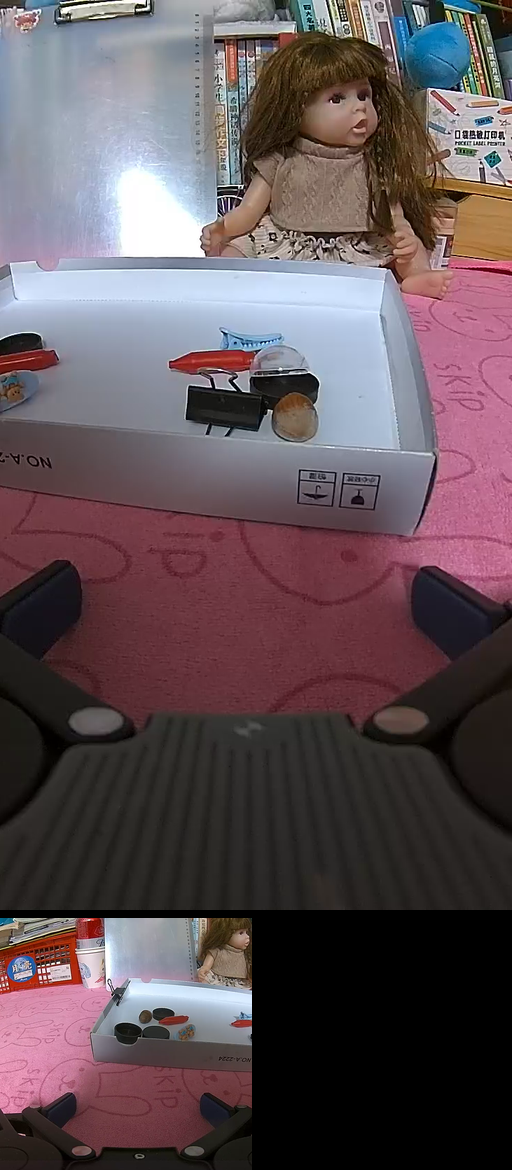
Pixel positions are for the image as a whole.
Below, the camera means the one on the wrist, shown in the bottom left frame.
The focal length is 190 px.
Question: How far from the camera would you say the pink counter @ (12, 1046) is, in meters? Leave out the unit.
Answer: 0.238

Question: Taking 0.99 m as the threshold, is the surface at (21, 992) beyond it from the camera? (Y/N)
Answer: N

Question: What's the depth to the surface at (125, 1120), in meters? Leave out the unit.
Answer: 0.144

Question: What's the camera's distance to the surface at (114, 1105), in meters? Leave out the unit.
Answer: 0.157

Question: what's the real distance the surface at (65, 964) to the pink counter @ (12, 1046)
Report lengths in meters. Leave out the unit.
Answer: 0.312

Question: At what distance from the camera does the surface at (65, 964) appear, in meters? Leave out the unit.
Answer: 0.464

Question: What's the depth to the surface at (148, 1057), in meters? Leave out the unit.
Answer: 0.188

